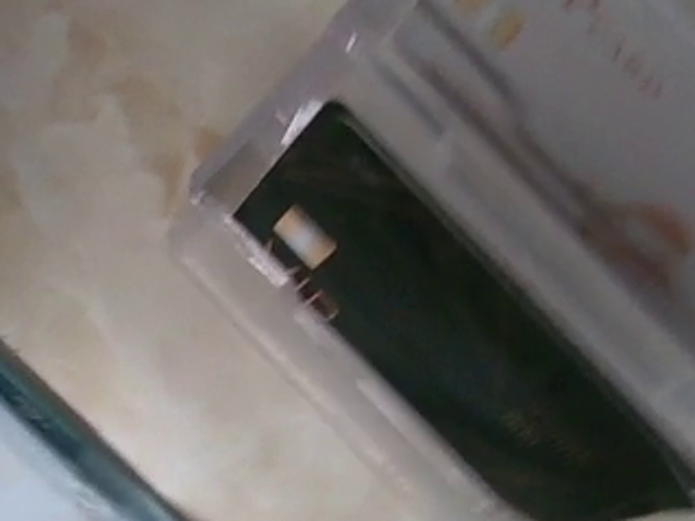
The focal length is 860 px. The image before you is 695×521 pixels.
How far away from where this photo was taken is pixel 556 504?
161 millimetres

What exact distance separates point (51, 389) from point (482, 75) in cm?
11.4

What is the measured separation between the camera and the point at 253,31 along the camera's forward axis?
18.3cm

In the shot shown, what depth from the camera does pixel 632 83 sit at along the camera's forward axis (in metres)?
0.128

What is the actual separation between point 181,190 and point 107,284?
27 mm

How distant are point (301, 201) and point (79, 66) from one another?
0.221 feet

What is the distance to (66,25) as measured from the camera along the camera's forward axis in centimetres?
18.3

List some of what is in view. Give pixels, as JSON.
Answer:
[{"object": "transparent box", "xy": [264, 264]}]

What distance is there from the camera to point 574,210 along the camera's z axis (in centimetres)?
16.0

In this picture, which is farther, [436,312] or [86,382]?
[86,382]

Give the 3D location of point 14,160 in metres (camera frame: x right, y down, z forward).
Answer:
(-0.074, -0.022, 0.184)

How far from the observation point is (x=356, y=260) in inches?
6.02

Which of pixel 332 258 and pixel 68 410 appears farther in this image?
pixel 68 410

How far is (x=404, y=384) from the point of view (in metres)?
0.164

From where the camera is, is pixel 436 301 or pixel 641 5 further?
pixel 436 301

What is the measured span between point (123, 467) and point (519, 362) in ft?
0.309

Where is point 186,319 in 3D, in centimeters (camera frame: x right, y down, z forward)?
(-3.6, 1.3, 18.7)

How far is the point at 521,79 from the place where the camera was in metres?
0.144
